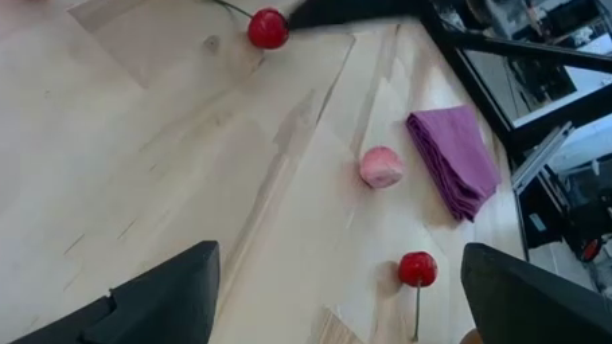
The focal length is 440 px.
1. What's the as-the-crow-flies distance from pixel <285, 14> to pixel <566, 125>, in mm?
roughly 536 mm
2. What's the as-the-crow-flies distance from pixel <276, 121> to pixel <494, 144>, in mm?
roughly 536 mm
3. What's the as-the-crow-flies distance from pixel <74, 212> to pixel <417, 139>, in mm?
roughly 351 mm
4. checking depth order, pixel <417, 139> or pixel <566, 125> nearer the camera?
pixel <417, 139>
